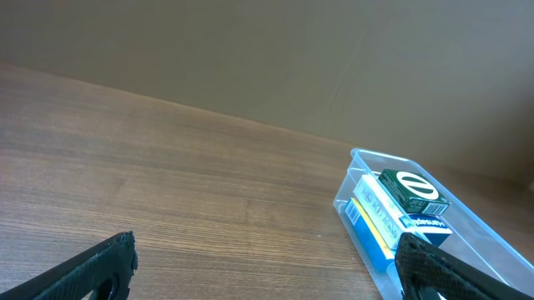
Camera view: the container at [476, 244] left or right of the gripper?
right
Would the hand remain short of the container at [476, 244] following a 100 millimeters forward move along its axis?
yes
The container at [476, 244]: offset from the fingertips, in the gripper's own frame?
right by 252 millimeters, down by 172 millimeters, forward by 171 millimeters
